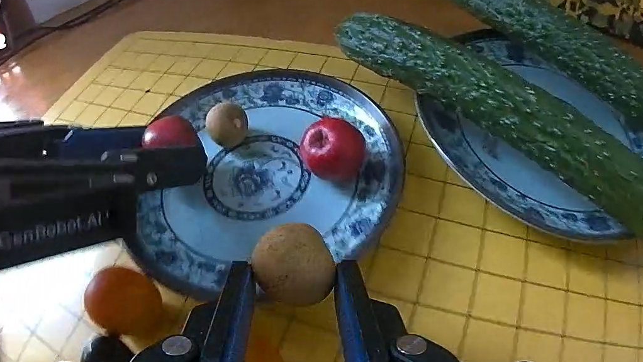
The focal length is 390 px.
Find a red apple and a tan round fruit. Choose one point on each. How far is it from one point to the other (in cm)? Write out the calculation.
Red apple: pixel (332, 148), depth ~ 17.2 cm
Tan round fruit: pixel (294, 265), depth ~ 10.9 cm
Difference in the image plane ~ 4.0 cm
Depth difference = 17.2 - 10.9 = 6.3 cm
Straight-line distance = sqrt(difference in the image plane**2 + depth difference**2) = sqrt(4.0**2 + 6.3**2) = 7.5 cm
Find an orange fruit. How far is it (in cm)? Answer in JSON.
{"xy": [123, 301], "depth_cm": 13.7}
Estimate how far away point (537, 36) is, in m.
0.198
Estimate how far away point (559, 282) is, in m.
0.145
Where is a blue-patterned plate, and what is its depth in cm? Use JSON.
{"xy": [258, 185], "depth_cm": 19.6}
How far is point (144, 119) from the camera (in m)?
0.249
